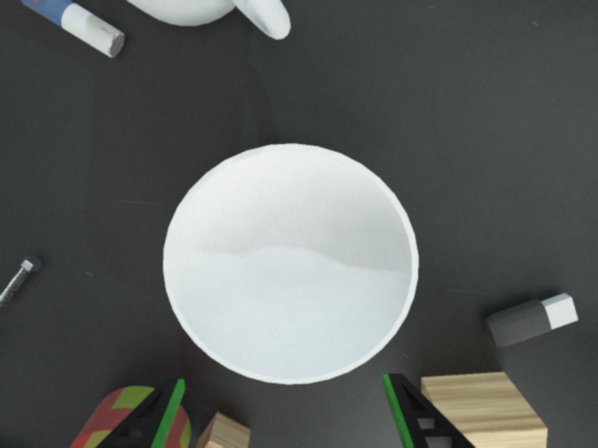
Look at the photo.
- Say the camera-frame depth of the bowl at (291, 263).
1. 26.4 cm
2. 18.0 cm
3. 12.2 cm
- 1.
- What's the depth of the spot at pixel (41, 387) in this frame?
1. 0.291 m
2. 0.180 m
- 1.
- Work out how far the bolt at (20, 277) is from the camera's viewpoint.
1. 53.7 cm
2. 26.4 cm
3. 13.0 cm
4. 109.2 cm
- 2.
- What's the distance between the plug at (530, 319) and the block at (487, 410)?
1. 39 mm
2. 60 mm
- 2.
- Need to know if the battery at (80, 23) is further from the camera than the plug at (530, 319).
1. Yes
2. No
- 2.
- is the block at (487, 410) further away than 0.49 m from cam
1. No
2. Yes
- 1.
